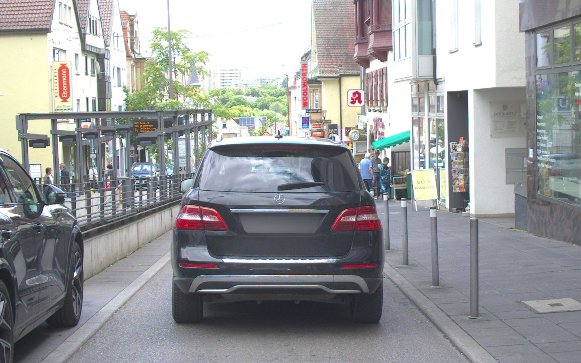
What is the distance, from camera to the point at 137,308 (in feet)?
35.1

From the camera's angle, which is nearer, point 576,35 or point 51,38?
point 576,35

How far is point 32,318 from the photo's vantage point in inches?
282

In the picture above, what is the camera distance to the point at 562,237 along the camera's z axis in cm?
1673

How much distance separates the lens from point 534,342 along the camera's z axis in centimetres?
843

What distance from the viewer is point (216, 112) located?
3684cm

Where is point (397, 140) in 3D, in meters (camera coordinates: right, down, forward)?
(3.91, -1.33, 37.31)

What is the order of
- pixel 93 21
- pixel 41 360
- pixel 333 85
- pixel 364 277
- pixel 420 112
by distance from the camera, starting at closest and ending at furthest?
pixel 41 360 < pixel 364 277 < pixel 420 112 < pixel 93 21 < pixel 333 85

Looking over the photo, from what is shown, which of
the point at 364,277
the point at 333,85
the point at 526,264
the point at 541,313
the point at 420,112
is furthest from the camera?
the point at 333,85

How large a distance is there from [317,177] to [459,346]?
204 centimetres

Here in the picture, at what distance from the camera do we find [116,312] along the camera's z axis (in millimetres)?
10199

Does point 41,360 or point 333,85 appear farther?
point 333,85

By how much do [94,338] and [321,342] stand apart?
1.92 m

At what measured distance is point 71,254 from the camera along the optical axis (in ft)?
28.4

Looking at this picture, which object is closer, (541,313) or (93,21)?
(541,313)

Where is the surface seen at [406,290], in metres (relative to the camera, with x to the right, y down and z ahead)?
(1.39, 1.32, 12.23)

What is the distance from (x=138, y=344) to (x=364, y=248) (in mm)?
2048

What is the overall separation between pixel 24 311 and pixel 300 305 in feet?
9.02

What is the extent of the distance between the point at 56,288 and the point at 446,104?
841 inches

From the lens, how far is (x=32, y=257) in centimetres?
714

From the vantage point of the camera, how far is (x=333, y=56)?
75.8 m

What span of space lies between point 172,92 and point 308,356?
118ft

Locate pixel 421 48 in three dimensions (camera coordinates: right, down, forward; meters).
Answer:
(3.58, -3.47, 28.01)
